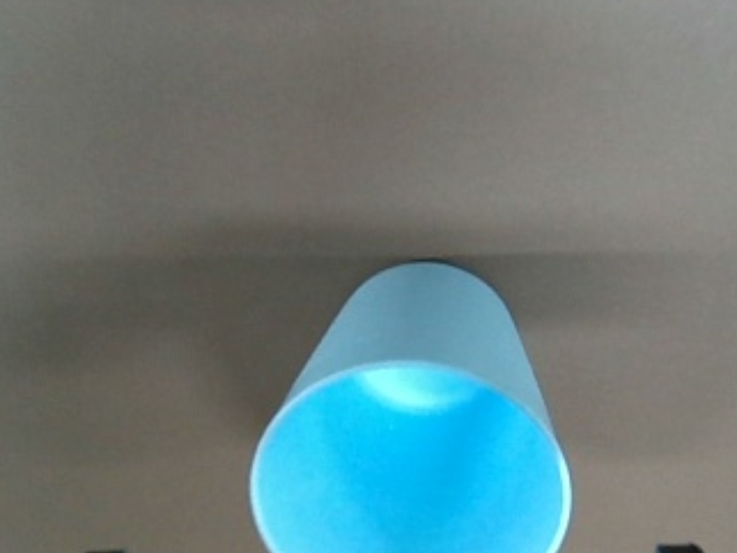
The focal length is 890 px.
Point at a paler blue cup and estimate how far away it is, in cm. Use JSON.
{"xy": [412, 485], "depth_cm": 27.5}
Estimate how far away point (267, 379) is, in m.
0.30
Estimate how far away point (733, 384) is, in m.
0.30
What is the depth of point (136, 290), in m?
0.29
